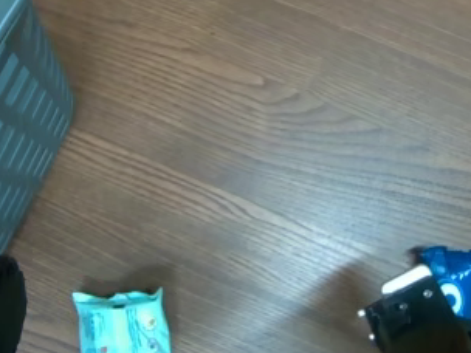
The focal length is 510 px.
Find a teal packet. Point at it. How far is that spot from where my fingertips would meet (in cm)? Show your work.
Where the fingertips would meet: at (279, 287), depth ≈ 9.5 cm
Teal packet: at (123, 321), depth ≈ 41.2 cm
Ahead = object depth - fingertip depth = 41.2 - 9.5 = 31.7 cm
Right of the fingertips ≈ -13.1 cm
Down from the fingertips ≈ 14.1 cm
Distance = sqrt(ahead^2 + right^2 + down^2) = sqrt(31.7^2 + (-13.1)^2 + 14.1^2) = 37.1 cm
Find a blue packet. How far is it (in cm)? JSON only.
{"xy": [454, 263], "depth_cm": 47.0}
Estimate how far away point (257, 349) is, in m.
0.449
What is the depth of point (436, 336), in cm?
29.0
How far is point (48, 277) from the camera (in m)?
0.443
